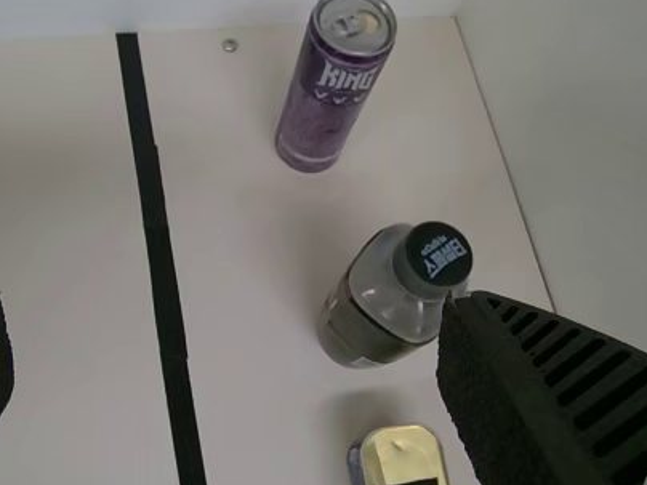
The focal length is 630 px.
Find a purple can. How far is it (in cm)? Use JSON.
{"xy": [333, 80], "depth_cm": 40.9}
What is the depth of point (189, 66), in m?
0.546
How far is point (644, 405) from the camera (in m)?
0.077
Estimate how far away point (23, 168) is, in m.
0.492
